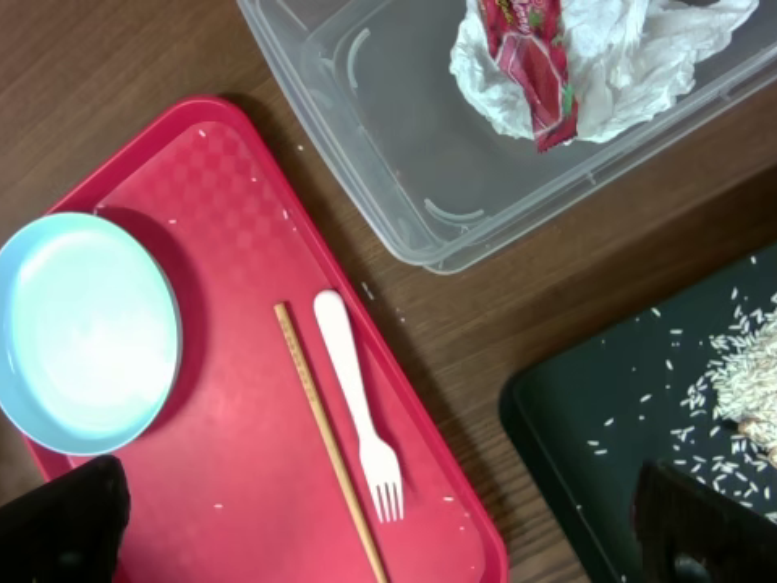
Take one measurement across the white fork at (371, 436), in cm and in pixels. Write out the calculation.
Actual size: about 16.4 cm
Edges: (326, 290), (397, 519)
Size in pixels = sqrt((397 - 326)^2 + (519 - 290)^2) = 240 px
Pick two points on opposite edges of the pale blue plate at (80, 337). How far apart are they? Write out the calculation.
Actual size: about 18.5 cm
Edges: (79, 214), (79, 454)
Size in pixels = 454 - 214 = 240 px
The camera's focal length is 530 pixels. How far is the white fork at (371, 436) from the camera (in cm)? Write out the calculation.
Depth = focal length * actual size / size in pixels = 530 * 16.4 / 240 = 36.2 cm
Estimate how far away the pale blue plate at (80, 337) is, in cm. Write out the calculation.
Depth = focal length * actual size / size in pixels = 530 * 18.5 / 240 = 40.9 cm
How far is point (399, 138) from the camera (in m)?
0.353
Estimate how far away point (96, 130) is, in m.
0.412
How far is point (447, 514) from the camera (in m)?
0.352
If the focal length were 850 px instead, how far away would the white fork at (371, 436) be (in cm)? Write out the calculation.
Depth = focal length * actual size / size in pixels = 850 * 16.4 / 240 = 58.1 cm
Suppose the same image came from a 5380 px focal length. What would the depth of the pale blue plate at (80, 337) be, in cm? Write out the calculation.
Depth = focal length * actual size / size in pixels = 5380 * 18.5 / 240 = 414.7 cm
